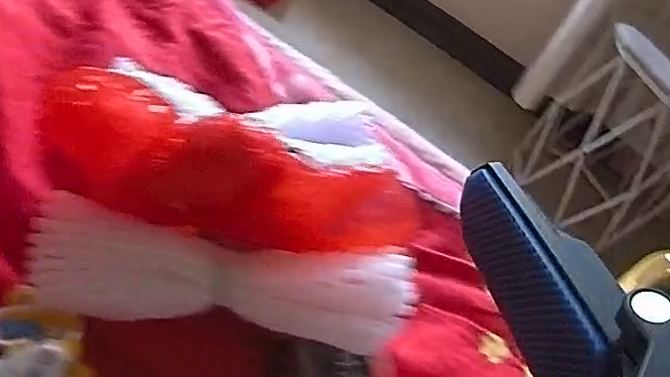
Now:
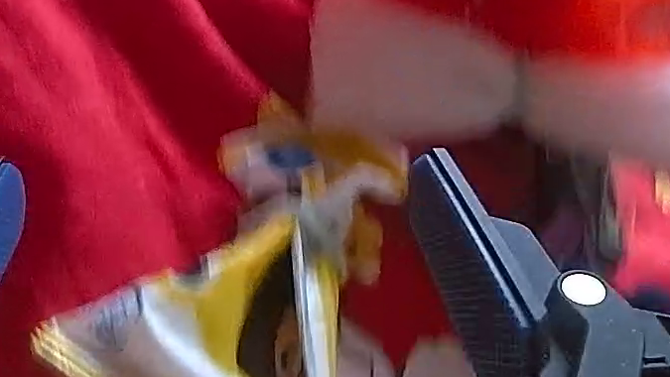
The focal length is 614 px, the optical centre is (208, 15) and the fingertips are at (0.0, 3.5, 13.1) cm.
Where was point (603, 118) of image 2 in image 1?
[290, 307]
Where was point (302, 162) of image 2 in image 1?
[14, 334]
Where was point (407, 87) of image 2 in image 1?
[107, 283]
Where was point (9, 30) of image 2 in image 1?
out of view
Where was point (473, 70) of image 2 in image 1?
[173, 269]
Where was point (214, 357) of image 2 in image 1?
out of view
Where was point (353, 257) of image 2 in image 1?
out of view
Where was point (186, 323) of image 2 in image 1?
out of view
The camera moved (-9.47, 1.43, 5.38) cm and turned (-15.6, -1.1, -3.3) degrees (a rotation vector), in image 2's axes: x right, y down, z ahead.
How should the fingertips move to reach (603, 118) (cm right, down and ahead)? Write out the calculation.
In image 1: (290, 307)
Lens distortion: too large to triangulate
Depth by eye ~ 15.5 cm
Right of the camera ~ 11.9 cm
Down from the camera ~ 3.1 cm
Offset = (right, down, depth) - fingertips = (11.9, 3.1, 15.5) - (0.0, 3.5, 13.1) = (11.9, -0.4, 2.4) cm
Would the fingertips close on that exact spot? no
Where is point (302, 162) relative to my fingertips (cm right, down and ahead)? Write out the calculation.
In image 1: (14, 334)
Lens distortion: too large to triangulate
Depth by eye ~ 15.9 cm
Right of the camera = (x - centre x) * depth / focal length = (302 - 208) * 15.9 / 614 = 2.4 cm
Down from the camera = (y - centre y) * depth / focal length = (162 - 15) * 15.9 / 614 = 3.8 cm
Offset = (right, down, depth) - fingertips = (2.4, 3.8, 15.9) - (0.0, 3.5, 13.1) = (2.4, 0.3, 2.8) cm
Would the fingertips close on that exact spot? no
